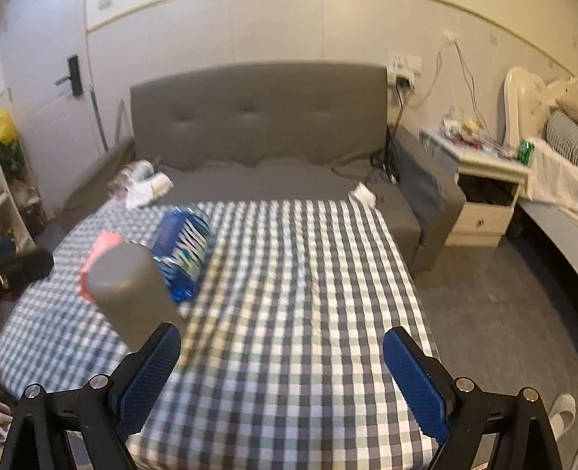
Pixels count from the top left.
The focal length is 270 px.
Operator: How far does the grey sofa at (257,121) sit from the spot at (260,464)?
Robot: Approximately 111.3 cm.
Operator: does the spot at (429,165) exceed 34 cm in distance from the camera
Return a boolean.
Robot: True
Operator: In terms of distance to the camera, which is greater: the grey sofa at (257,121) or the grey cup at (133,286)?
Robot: My answer is the grey sofa.
